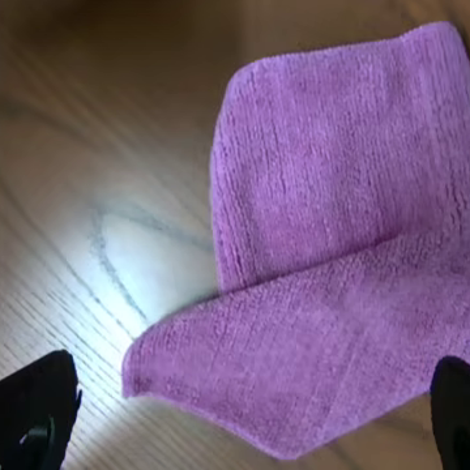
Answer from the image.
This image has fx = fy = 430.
L/R of the cloth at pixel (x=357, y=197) w.r.t. gripper: right
the cloth camera range: 25 cm
